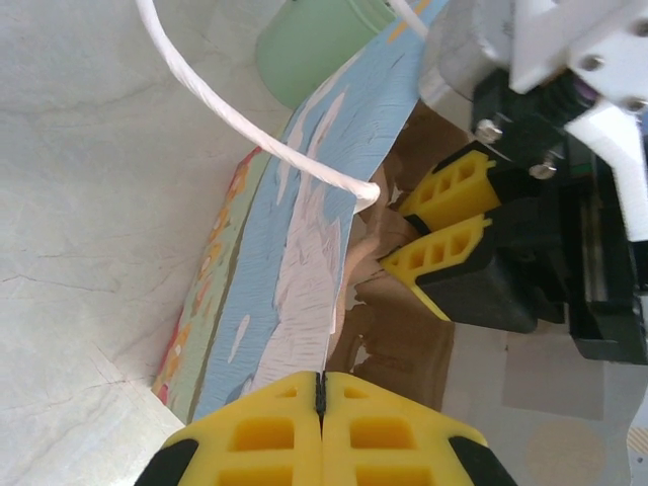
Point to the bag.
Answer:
[284,253]

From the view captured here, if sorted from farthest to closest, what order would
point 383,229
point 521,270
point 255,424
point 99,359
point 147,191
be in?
point 147,191
point 99,359
point 383,229
point 521,270
point 255,424

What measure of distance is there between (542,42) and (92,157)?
1.031 ft

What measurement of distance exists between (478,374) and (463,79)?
147mm

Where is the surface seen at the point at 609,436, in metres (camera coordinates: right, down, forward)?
(0.112, 0.074, 0.152)

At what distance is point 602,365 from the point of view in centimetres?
16.0

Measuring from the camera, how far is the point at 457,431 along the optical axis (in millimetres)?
64

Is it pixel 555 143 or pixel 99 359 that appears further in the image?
pixel 99 359

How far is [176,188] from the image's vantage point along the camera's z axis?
0.337 metres

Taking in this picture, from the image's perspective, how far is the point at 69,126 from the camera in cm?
29.9

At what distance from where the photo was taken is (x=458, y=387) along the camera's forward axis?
0.195m

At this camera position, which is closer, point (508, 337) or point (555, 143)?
point (555, 143)

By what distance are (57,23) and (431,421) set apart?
38.3cm

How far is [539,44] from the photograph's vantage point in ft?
0.280

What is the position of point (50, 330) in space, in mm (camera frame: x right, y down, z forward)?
(-187, 60, 275)

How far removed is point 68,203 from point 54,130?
0.184ft

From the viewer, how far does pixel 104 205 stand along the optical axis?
30.5 centimetres

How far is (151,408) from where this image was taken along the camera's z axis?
302 mm

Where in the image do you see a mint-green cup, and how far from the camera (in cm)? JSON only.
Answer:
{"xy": [314, 42], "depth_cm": 33.4}
